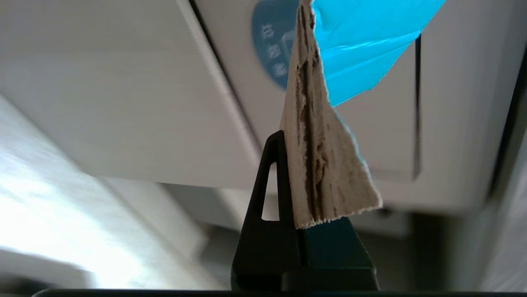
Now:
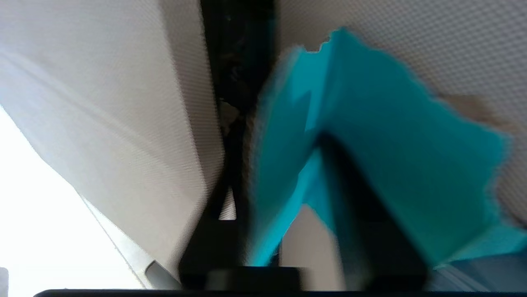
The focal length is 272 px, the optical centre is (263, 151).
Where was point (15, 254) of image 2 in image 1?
[107, 267]
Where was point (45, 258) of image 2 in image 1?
[128, 269]
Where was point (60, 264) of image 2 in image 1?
[140, 273]
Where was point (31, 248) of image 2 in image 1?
[116, 261]
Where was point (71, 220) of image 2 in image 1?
[137, 234]
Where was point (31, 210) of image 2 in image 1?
[107, 230]
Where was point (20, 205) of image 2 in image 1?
[98, 227]
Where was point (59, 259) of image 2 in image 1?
[138, 269]
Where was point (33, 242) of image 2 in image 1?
[116, 256]
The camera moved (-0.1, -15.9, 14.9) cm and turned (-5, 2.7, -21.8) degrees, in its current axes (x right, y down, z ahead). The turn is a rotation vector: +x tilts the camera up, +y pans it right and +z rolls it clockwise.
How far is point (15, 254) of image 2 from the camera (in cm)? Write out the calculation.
Match in image 1: (107, 267)
Lens distortion: small
Without the rotation = (107, 267) rotated by (5, -2.7, 21.8) degrees = (65, 175)
Disparity in y = 175 − 254 = -79 px
Pixels from centre = 175 − 151 = 24 px
Depth = (focal length × move down − pixels from centre × move ahead) ÷ disparity = (272 × (-15.9) − 24 × 14.9) ÷ (-79) = (-4324.8 − 357.6) ÷ (-79) = -4682.4 ÷ (-79) = 59.3 cm
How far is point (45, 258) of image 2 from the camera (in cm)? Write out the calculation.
Match in image 1: (128, 269)
Lens distortion: small
Without the rotation = (128, 269) rotated by (5, -2.7, 21.8) degrees = (85, 185)
Disparity in y = 185 − 258 = -73 px
Pixels from centre = 185 − 151 = 34 px
Depth = (focal length × move down − pixels from centre × move ahead) ÷ disparity = (272 × (-15.9) − 34 × 14.9) ÷ (-73) = (-4324.8 − 506.6) ÷ (-73) = -4831.4 ÷ (-73) = 66.2 cm
